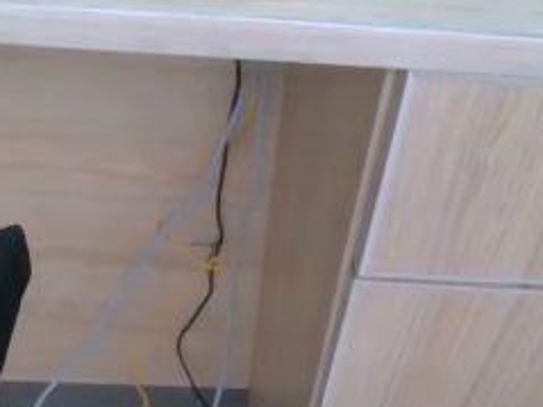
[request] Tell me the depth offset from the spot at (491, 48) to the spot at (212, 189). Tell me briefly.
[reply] Approximately 627 mm.
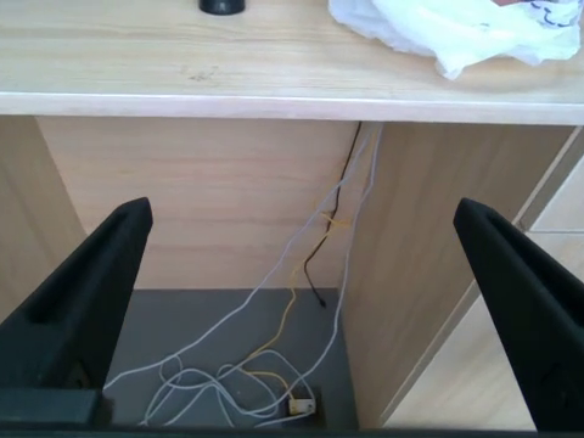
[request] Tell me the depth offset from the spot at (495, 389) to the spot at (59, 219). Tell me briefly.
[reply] Approximately 148 mm.
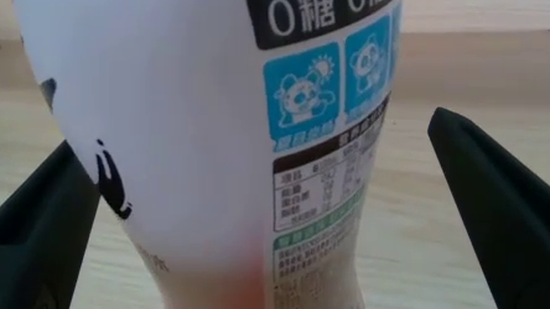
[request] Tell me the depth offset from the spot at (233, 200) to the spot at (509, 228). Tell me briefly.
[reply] Approximately 27 mm.
